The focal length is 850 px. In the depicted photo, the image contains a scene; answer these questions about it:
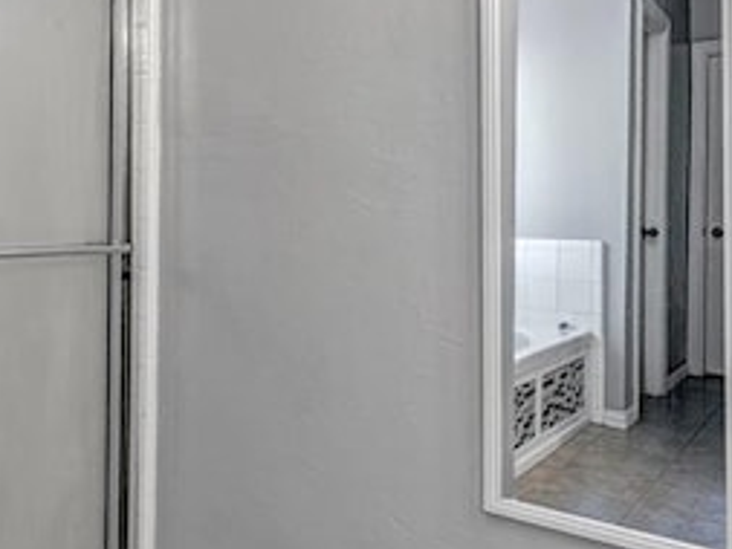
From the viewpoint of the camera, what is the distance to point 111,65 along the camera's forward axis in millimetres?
1758

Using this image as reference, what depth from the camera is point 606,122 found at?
54.8 inches

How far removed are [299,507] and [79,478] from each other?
48 cm

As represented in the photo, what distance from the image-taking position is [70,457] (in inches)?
68.8

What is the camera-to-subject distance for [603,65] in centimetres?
139

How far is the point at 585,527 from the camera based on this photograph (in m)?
1.39

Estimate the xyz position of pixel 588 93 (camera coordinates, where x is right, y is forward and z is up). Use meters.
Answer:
(0.33, 1.40, 0.28)

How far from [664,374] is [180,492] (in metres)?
1.02

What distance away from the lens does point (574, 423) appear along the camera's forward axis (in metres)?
1.42

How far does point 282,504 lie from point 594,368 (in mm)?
656

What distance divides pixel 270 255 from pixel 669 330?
0.71 m

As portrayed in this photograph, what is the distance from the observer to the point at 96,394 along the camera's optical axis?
1.79 metres

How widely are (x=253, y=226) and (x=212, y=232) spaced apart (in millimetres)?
113

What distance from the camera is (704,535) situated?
4.25 ft

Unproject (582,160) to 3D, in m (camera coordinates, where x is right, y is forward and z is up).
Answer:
(0.32, 1.42, 0.18)

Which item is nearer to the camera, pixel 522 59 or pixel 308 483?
pixel 522 59

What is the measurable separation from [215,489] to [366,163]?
2.50 ft

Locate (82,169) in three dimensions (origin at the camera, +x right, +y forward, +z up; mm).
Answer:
(-599, 1704, 222)

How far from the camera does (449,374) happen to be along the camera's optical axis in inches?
59.1
